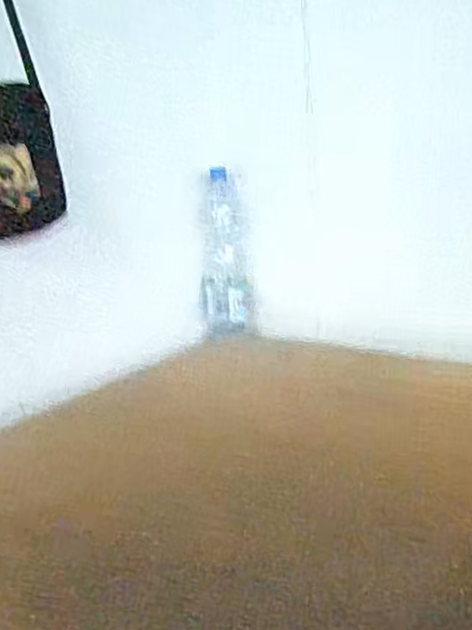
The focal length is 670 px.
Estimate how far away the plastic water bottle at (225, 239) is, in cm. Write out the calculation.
Edge pixels: (210, 168), (233, 331)
Real span ≈ 32.5 cm
Apparent span = √((233 - 210)² + (331 - 168)²) = 165 px
Distance from the camera = focal length × real span / apparent span = 670 × 32.5 / 165 = 132.0 cm
